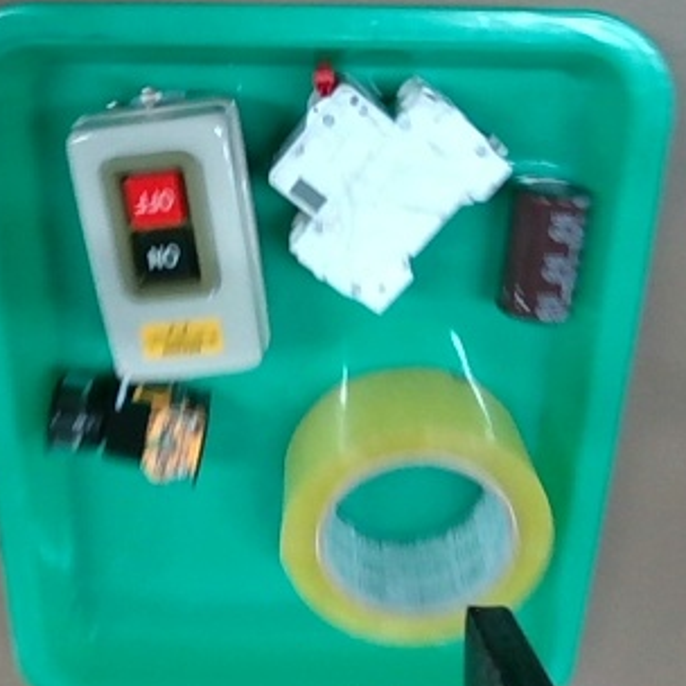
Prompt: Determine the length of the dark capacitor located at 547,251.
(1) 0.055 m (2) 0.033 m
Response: (1) 0.055 m

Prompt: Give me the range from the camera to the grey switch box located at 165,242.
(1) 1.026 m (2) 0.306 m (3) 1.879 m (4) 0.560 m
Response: (2) 0.306 m

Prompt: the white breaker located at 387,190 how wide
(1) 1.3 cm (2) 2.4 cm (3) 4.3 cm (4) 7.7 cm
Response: (4) 7.7 cm

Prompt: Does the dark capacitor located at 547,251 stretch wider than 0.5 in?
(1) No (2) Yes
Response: (2) Yes

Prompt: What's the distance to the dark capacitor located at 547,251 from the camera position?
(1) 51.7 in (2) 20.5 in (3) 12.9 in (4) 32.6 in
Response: (3) 12.9 in

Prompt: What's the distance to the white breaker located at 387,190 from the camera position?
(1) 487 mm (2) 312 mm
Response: (2) 312 mm

